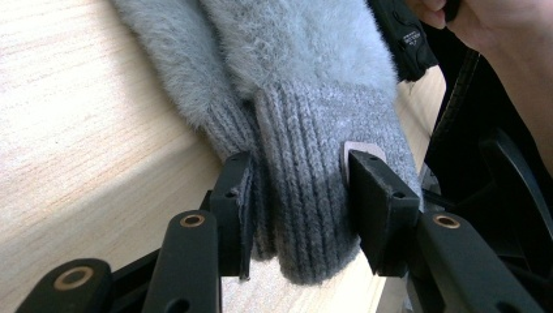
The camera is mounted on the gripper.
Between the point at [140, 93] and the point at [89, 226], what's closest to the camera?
the point at [89, 226]
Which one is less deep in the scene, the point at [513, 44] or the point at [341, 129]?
the point at [341, 129]
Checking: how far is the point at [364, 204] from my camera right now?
about 3.3 inches
